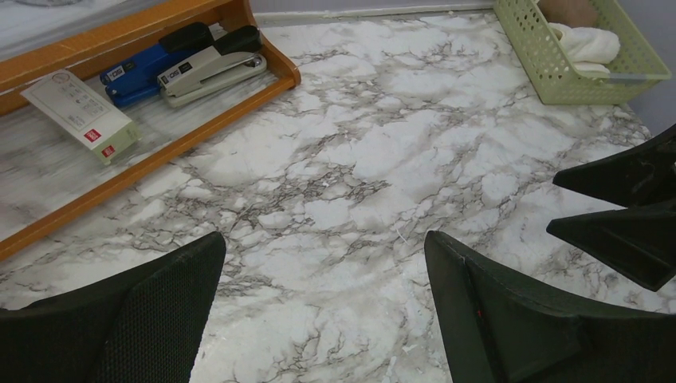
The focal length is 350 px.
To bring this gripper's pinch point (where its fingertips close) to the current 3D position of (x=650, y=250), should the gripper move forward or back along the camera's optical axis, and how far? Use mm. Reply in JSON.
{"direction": "forward", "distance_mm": 103}

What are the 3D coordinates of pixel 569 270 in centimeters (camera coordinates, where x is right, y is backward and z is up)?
(31.8, -47.7, -10.3)

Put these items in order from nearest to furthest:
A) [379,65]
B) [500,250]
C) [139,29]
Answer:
[139,29] → [500,250] → [379,65]

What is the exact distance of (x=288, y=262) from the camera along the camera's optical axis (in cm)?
40.6

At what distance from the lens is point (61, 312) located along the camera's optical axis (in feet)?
0.21

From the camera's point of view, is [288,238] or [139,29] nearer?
[139,29]

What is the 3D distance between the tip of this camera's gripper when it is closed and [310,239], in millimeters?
278

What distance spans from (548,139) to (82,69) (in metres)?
0.71

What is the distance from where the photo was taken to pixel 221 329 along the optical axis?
0.36 meters

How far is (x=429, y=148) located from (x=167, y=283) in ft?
1.55

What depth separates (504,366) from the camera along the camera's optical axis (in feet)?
0.27

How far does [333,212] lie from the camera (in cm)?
44.5

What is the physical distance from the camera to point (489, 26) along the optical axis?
695 mm

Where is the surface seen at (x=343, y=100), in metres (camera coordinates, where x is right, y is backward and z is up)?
(0.003, -0.532, 0.147)

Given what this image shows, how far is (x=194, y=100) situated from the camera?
1.552ft

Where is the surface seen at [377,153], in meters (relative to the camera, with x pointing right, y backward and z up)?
(0.053, -0.500, 0.061)

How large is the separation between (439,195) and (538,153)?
211 mm

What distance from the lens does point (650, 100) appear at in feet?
2.17

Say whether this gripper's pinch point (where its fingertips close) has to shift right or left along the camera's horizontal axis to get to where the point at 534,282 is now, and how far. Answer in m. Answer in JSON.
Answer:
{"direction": "right", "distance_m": 0.057}

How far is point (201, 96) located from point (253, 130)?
0.08 metres

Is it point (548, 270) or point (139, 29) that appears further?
point (548, 270)

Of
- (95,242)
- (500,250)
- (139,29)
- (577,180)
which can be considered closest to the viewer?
(139,29)

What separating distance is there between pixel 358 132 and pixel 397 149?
63 millimetres

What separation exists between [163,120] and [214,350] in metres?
0.29

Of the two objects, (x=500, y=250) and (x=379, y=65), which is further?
(x=379, y=65)

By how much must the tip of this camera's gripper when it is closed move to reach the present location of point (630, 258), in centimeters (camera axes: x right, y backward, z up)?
(22.9, -11.2, -3.0)

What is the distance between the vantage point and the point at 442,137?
1.766 feet
